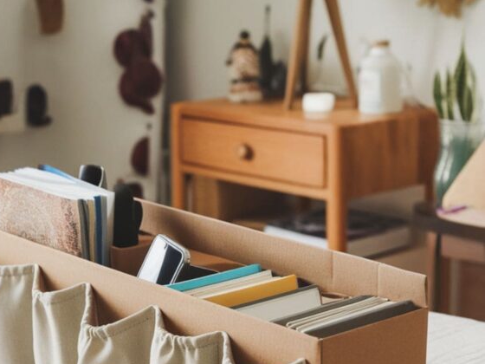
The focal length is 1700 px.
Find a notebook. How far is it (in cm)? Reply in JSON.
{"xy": [346, 315], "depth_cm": 169.7}
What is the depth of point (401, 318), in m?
1.66
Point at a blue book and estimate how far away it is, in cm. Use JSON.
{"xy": [216, 278], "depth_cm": 184.7}
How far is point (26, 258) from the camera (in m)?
2.00
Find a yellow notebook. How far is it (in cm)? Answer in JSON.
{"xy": [255, 291], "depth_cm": 180.6}
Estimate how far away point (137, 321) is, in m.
1.80
